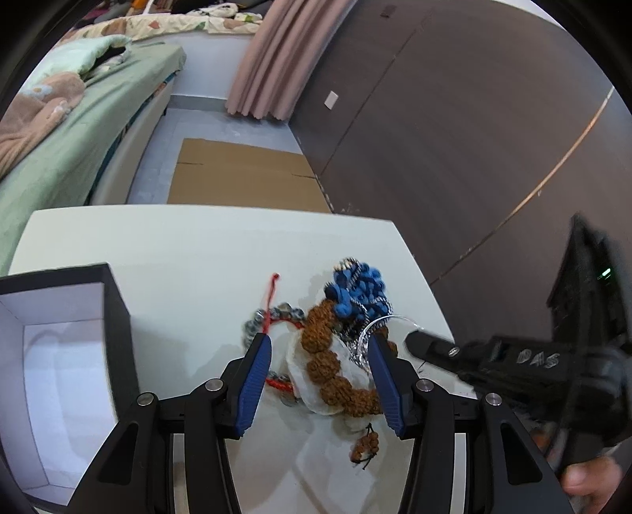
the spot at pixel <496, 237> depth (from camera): 464 mm.
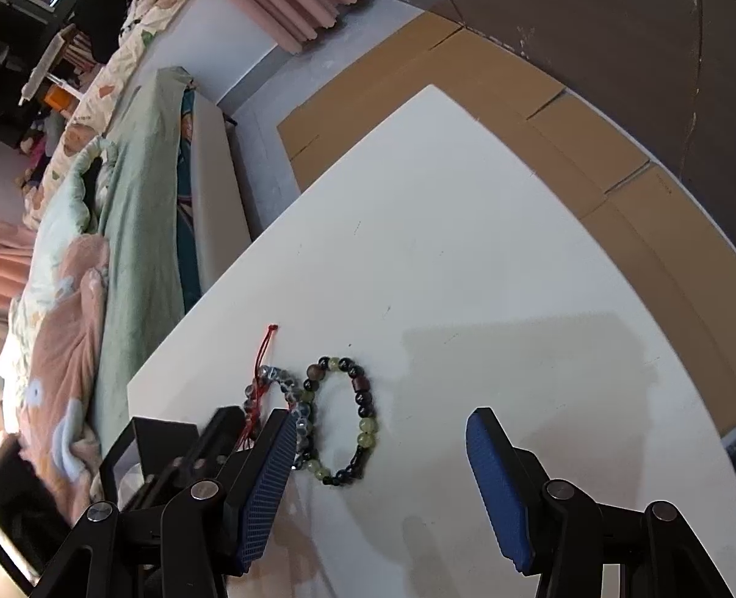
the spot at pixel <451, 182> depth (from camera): 199 mm.
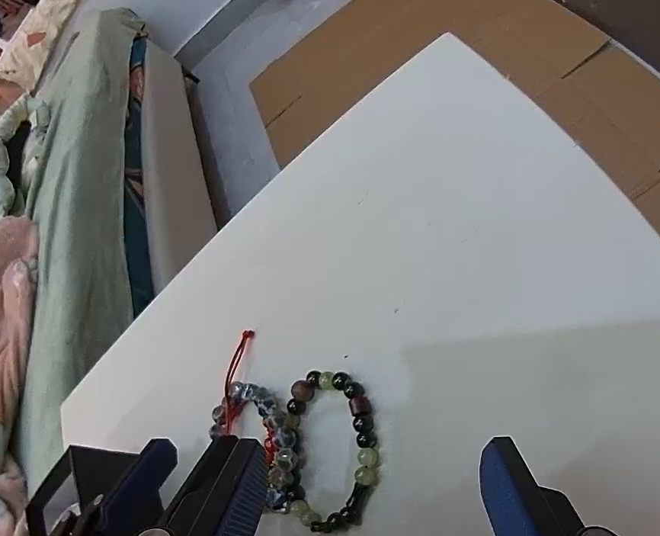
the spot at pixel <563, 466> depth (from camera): 134 mm.
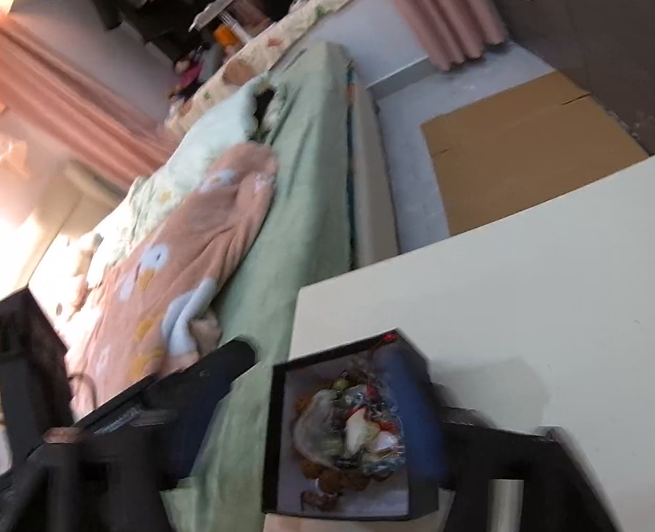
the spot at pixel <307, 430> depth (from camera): 199 mm.
